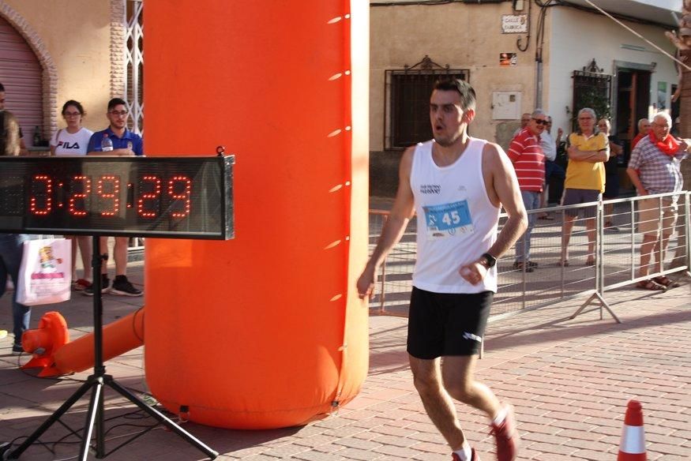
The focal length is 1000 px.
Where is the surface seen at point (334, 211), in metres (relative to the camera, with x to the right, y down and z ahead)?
(-0.06, -0.11, 5.69)

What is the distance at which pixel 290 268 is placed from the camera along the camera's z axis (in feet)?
18.4

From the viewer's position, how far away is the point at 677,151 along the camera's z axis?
11.4 m

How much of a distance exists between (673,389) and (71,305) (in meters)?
5.71

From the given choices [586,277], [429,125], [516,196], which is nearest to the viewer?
[516,196]

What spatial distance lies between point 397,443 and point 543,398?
141cm

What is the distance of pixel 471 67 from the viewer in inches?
838

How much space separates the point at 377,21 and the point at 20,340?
51.2 ft

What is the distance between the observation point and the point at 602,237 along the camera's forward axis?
9547mm

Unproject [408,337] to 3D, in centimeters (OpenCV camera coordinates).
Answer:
(32, 55, 511)

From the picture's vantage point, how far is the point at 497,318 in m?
8.55

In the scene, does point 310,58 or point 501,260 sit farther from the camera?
point 501,260

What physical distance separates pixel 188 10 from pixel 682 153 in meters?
7.55

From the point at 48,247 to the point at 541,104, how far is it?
1500 centimetres

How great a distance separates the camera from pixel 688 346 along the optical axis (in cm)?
834

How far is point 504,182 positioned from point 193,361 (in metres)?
2.08

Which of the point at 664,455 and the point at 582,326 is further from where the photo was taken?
the point at 582,326

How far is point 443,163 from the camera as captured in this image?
197 inches

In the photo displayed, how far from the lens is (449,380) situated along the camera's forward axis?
4.82 m

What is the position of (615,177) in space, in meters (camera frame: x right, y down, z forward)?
(4.77, -0.94, 17.64)

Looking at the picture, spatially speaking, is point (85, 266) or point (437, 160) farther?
point (85, 266)

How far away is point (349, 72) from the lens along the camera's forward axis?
5.69m

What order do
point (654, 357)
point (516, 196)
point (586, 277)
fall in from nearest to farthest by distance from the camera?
1. point (516, 196)
2. point (654, 357)
3. point (586, 277)
